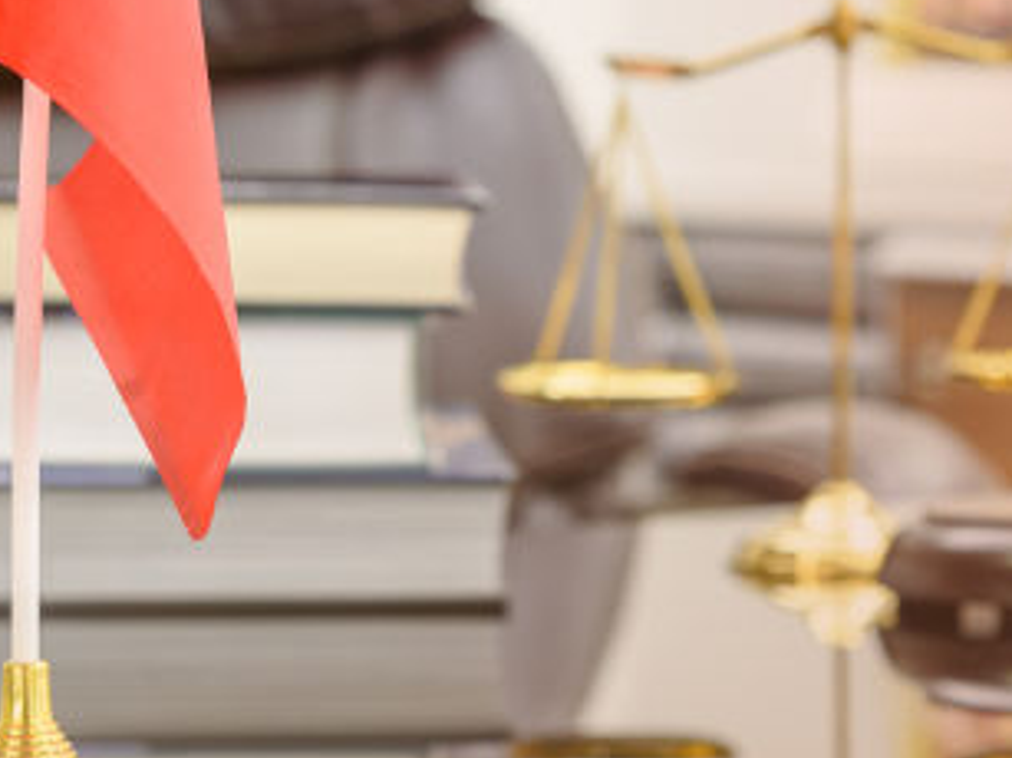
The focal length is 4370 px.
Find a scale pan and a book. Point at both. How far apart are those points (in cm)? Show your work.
Scale pan: at (614, 387), depth ≈ 149.4 cm
Book: at (80, 538), depth ≈ 136.8 cm
Offset in the image plane ≈ 17.6 cm
Depth offset = 149.4 - 136.8 = 12.6 cm
Straight-line distance = √(offset in the image plane² + depth offset²) = √(17.6² + 12.6²) = 21.6 cm
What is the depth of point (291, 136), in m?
2.085
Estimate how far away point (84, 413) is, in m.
1.363
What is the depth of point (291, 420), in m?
1.355
